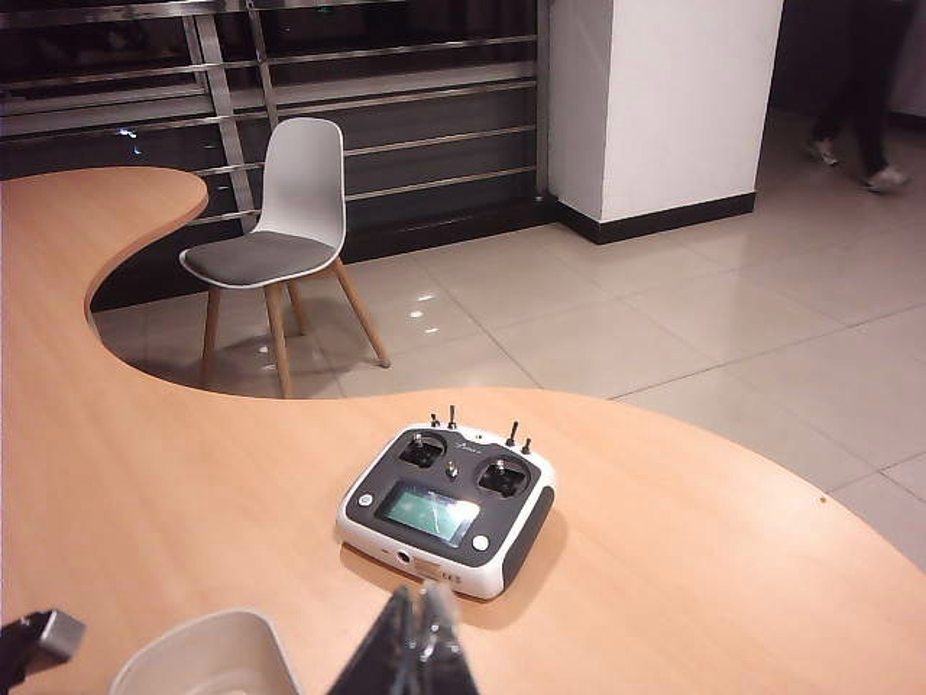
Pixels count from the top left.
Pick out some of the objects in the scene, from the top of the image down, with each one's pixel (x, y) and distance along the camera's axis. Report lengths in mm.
- white chair: [300, 230]; 2211 mm
- white black remote controller: [465, 507]; 574 mm
- beige plastic container: [232, 652]; 511 mm

